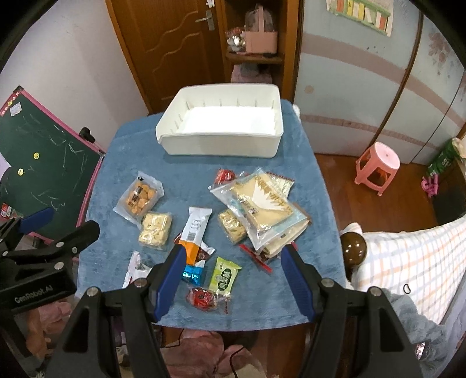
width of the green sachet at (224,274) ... 4 cm
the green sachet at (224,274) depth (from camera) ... 30 cm
